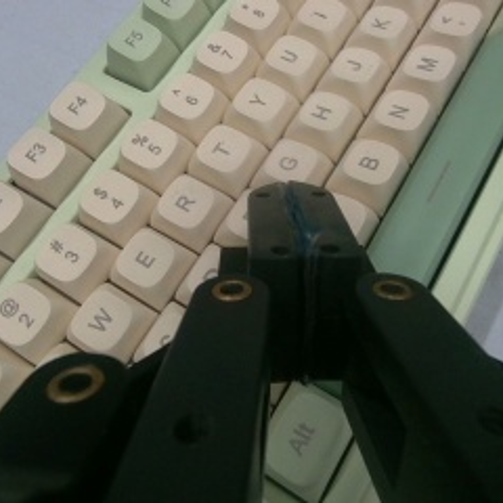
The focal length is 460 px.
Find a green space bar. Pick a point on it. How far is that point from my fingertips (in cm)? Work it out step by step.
Where the fingertips would meet: pixel (282, 232), depth ≈ 10.8 cm
Green space bar: pixel (457, 147), depth ≈ 12.0 cm
Ahead = object depth − fingertip depth = 12.0 − 10.8 = 1.2 cm
Right of the fingertips ≈ 4.7 cm
Down from the fingertips ≈ -2.3 cm
Straight-line distance = √(ahead² + right² + down²) = √(1.2² + 4.7² + (-2.3)²) = 5.4 cm
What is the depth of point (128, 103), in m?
0.14
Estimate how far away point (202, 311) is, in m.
0.07
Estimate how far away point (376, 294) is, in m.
0.08
